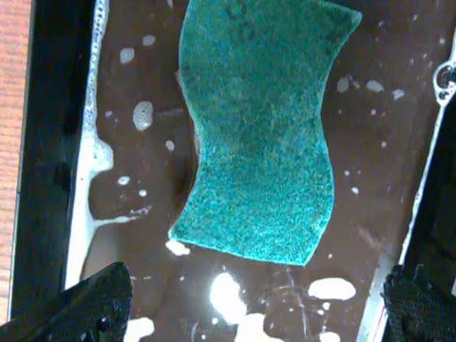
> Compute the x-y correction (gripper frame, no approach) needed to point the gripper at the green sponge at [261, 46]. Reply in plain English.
Aligning the claw with the green sponge at [261, 46] in gripper coordinates takes 0.1 inches right and 2.4 inches up.
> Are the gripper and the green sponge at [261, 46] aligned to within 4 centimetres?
no
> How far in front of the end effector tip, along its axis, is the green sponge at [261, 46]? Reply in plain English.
The axial distance from the jaws to the green sponge at [261, 46] is 3.4 inches.
